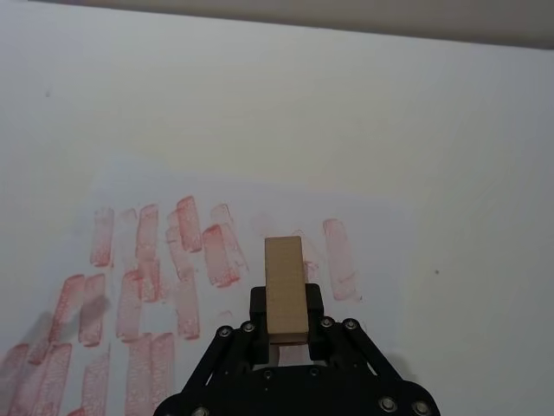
Operator: Tell me if the small light-tan wooden stamp would slide into a 7.3 mm opening without touching the sides. Answer yes or no.
Robot: no
Operator: What's the real length of the small light-tan wooden stamp, longest dimension? No need to be exact.
Robot: About 48 mm, I think.
Operator: So how far away from us is the small light-tan wooden stamp in this picture? No need to be exact.
Robot: Roughly 155 mm from the viewpoint.
